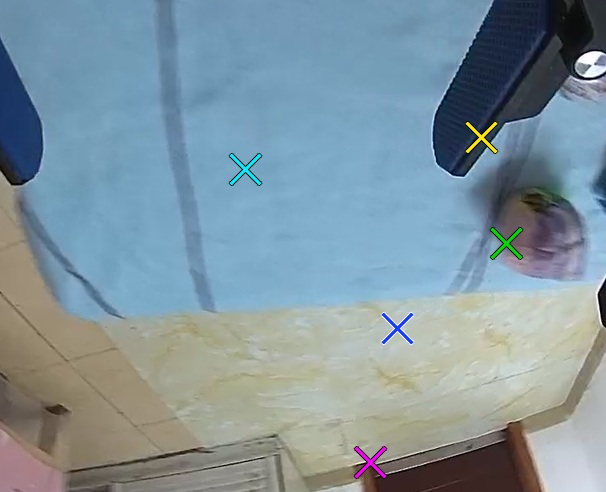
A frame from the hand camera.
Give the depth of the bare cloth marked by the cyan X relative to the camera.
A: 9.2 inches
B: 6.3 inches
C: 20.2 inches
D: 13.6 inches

A

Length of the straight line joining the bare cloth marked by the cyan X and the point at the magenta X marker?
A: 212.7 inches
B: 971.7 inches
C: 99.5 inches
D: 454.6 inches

C

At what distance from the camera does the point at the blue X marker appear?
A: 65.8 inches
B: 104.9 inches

A

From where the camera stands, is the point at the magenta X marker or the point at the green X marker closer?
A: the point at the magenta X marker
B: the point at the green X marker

B

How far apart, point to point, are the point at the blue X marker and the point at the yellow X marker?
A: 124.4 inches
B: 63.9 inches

B

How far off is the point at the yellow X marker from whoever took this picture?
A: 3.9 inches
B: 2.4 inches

A

